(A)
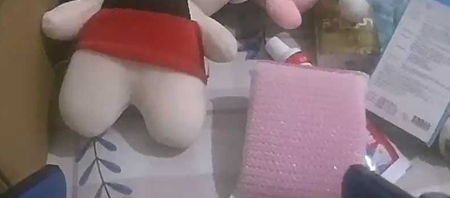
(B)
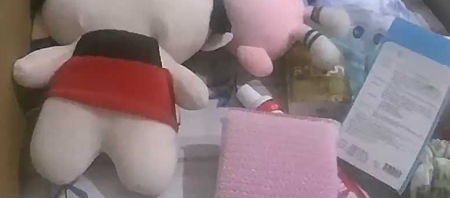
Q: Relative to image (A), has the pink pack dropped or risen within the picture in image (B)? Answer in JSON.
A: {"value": "dropped"}
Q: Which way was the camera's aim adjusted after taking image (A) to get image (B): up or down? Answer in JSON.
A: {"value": "up"}
